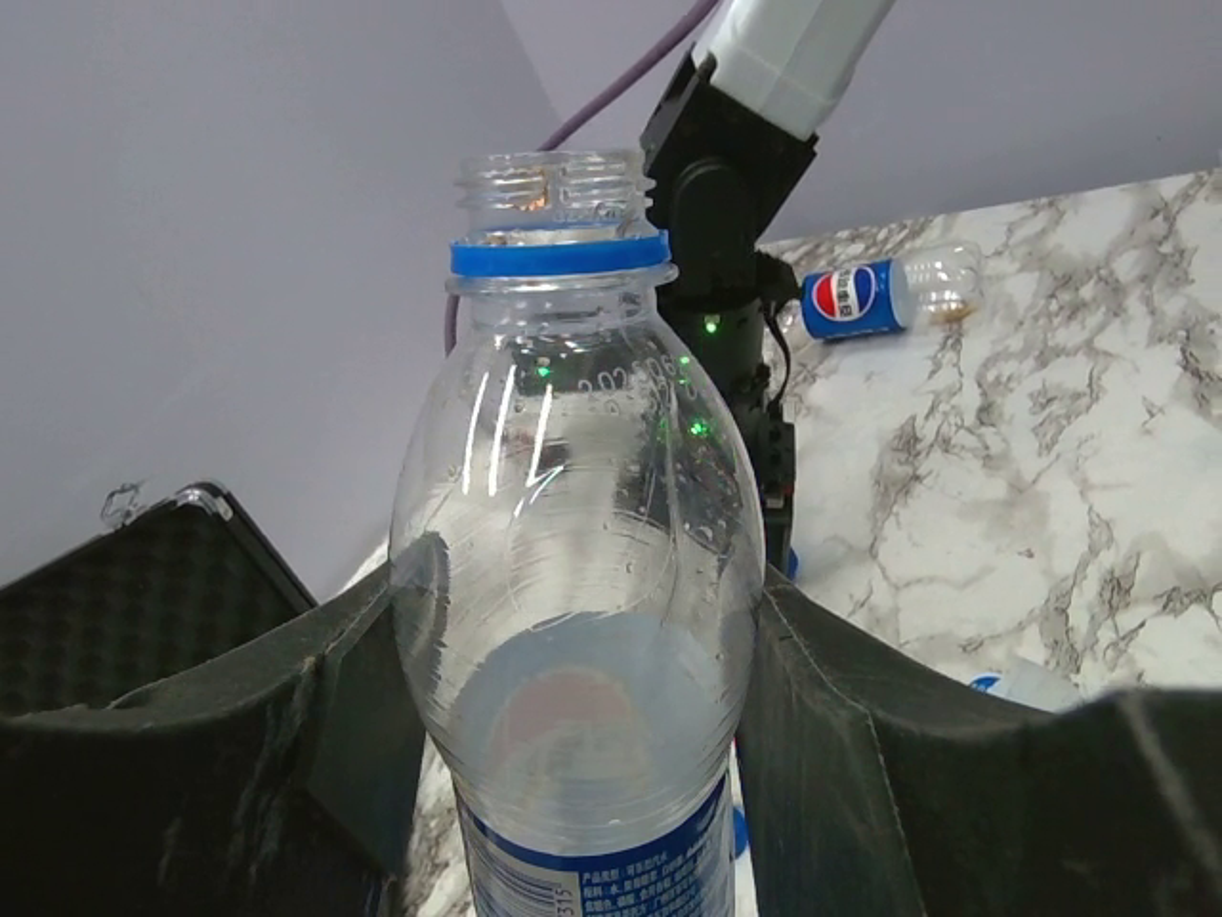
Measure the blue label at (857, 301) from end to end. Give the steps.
Actual size ≈ 7.2 cm
Opposite edges: (802, 312), (890, 295)
Size in the image = √((890 - 802)² + (312 - 295)²) = 90 px
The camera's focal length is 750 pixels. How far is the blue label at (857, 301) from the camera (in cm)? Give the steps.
Depth = focal length × actual size / size in the image = 750 × 7.2 / 90 = 60.0 cm
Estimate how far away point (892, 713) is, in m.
0.069
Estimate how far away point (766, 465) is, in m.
0.418
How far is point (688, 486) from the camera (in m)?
0.100
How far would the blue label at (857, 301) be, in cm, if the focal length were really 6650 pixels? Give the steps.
Depth = focal length × actual size / size in the image = 6650 × 7.2 / 90 = 532.0 cm
